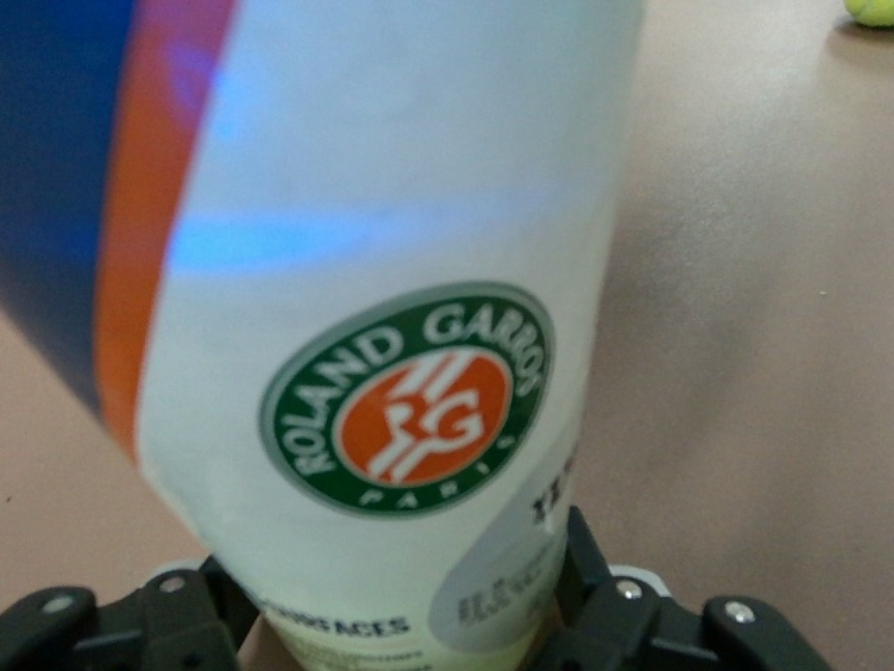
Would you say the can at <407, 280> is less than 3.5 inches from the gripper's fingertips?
No

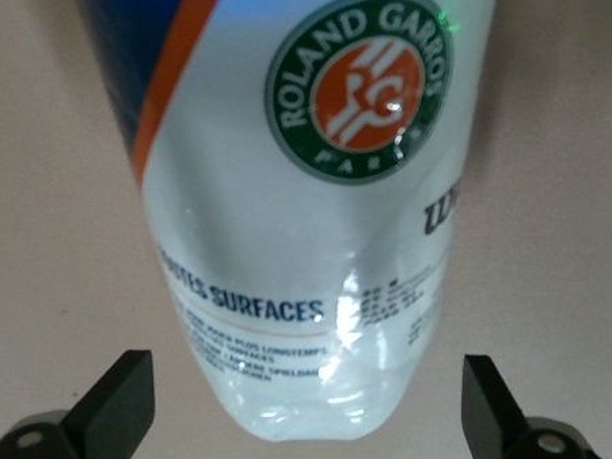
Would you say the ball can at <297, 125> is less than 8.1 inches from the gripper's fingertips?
Yes

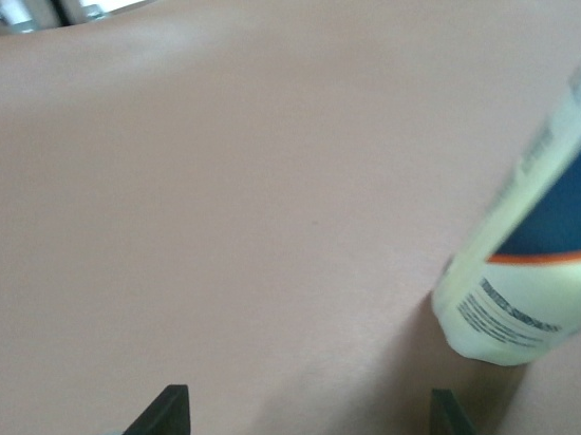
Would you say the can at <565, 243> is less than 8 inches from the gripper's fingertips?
Yes

